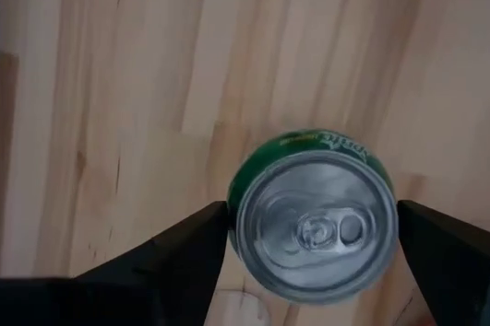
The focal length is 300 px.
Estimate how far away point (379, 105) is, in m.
0.214
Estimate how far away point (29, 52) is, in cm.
20.2
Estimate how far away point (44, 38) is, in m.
0.201
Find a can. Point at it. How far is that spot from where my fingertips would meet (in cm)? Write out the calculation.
Where the fingertips would meet: pixel (309, 215), depth ≈ 11.0 cm
Can: pixel (313, 233), depth ≈ 9.8 cm
Forward = object depth − fingertip depth = 9.8 − 11.0 = -1.2 cm
Right of the fingertips ≈ 0.0 cm
Down from the fingertips ≈ 0.4 cm
Straight-line distance = √(forward² + right² + down²) = √((-1.2)² + 0.0² + 0.4²) = 1.3 cm
